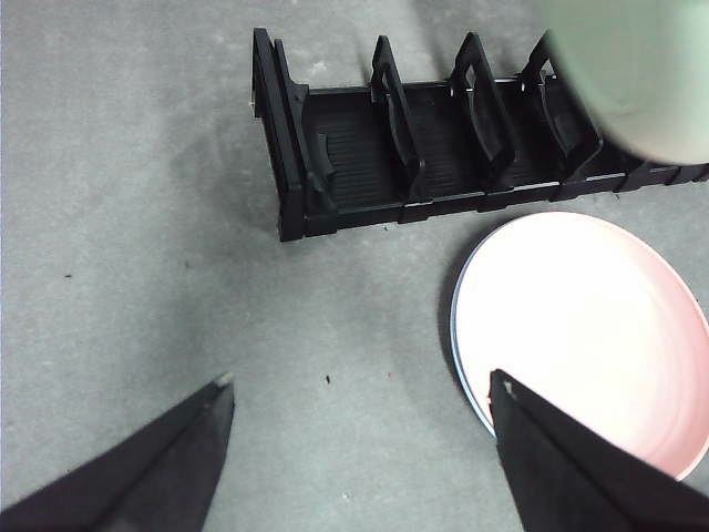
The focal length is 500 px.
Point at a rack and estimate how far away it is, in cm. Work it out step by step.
Pixel: (390, 150)
Endpoints: (466, 36), (491, 209)
Size in the image = sqrt((491 - 466)^2 + (209 - 36)^2) = 175 px
Real size ≈ 13.0 cm
Depth = focal length * real size / size in the image = 500 * 13.0 / 175 = 37.1 cm
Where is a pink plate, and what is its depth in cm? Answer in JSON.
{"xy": [567, 304], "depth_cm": 39.2}
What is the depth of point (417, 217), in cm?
38.7
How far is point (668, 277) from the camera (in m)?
0.40
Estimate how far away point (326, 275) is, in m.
0.36
